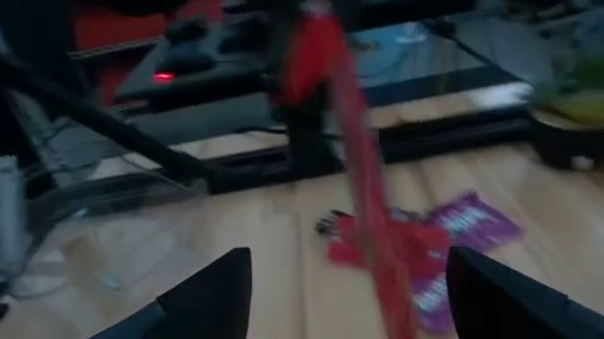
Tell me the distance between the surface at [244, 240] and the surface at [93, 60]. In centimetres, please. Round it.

231 centimetres.

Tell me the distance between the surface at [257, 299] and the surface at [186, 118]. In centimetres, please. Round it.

58 centimetres.

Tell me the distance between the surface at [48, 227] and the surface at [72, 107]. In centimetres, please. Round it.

18 centimetres.

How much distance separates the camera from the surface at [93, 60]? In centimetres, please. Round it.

237 centimetres.

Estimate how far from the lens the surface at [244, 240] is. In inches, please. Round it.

18 inches.

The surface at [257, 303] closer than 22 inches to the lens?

Yes.

